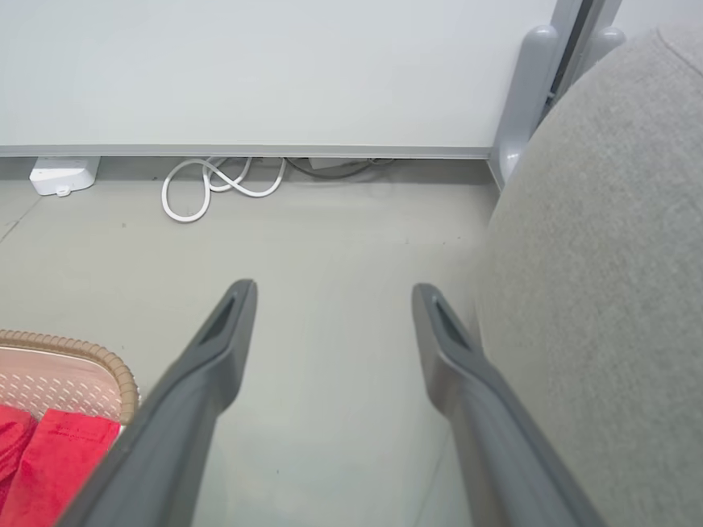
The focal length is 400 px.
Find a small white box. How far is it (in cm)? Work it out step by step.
Position in the image: (61, 175)
Endpoints: (29, 178), (95, 176)
Apparent span = sqrt((95 - 29)^2 + (178 - 176)^2) = 66 px
Real span ≈ 10.2 cm
Distance = focal length * real span / apparent span = 400 * 10.2 / 66 = 61.8 cm
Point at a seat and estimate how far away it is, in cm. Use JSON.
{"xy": [670, 268], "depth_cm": 13.7}
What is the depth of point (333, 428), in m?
0.397
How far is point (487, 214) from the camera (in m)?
0.596
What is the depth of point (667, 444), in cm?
12.2
